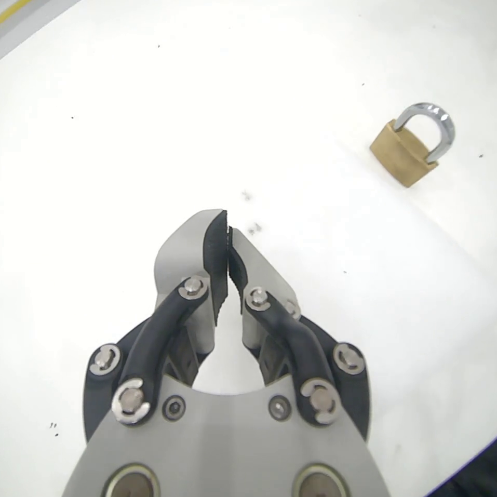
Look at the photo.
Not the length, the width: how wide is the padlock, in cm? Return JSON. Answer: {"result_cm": 5.6}
